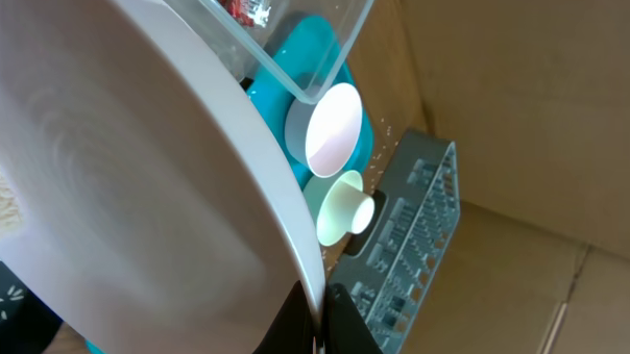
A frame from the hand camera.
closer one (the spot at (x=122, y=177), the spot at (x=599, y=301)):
spot at (x=122, y=177)
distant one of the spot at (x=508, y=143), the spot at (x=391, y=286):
spot at (x=391, y=286)
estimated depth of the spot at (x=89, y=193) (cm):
11.6
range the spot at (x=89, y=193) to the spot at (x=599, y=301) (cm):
136.4
